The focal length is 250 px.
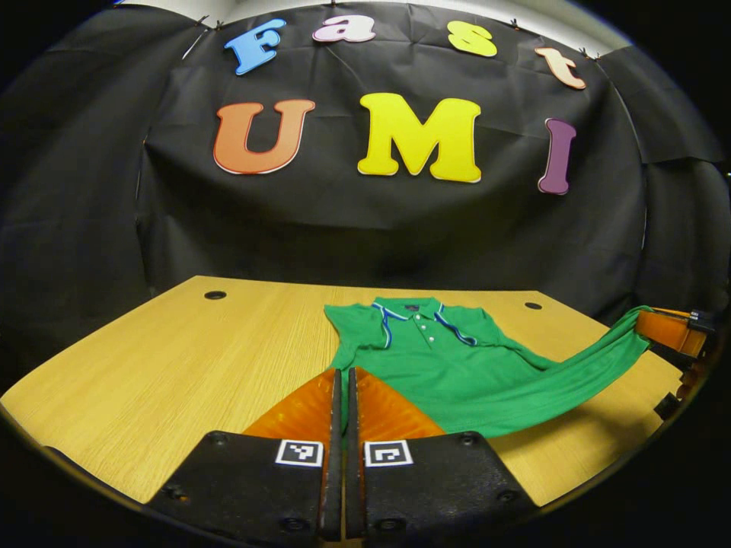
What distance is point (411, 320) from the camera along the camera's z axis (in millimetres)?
419

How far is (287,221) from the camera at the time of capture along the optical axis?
62.7 cm

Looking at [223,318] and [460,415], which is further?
[223,318]

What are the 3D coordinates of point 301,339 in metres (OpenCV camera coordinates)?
(-0.093, 0.110, 0.341)

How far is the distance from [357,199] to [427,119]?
35.2cm

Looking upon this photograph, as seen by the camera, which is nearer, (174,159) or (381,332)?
(381,332)

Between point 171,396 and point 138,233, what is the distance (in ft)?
2.334

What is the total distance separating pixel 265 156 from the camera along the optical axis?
57.1 centimetres

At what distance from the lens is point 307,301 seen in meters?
0.491

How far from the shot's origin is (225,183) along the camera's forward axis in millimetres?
570

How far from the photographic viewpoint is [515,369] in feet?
0.859

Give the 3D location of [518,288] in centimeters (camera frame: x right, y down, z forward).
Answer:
(51.1, 5.0, 69.5)

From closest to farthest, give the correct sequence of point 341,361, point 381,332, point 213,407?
1. point 213,407
2. point 341,361
3. point 381,332

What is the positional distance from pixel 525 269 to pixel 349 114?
76.1 centimetres

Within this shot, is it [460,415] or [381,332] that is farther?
[381,332]

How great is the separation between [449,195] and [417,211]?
11.0 centimetres

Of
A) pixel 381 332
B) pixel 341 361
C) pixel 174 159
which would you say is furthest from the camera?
pixel 174 159

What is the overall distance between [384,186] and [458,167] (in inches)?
8.95

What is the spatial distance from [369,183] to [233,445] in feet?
2.166

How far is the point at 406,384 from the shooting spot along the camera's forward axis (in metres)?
0.246

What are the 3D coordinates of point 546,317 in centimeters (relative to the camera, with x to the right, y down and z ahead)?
(42.3, 11.1, 44.4)

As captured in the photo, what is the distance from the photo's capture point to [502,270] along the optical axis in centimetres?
68.1

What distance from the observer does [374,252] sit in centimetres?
67.2
